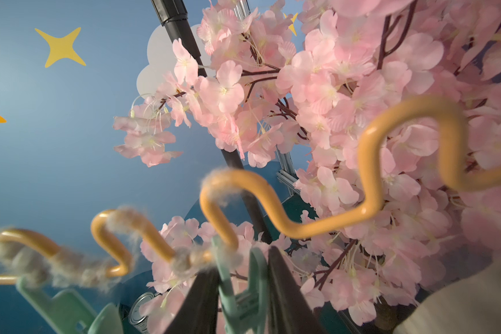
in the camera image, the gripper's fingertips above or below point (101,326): Above.
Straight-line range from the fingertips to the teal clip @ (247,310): 0.7 inches.
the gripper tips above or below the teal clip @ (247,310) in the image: Above.
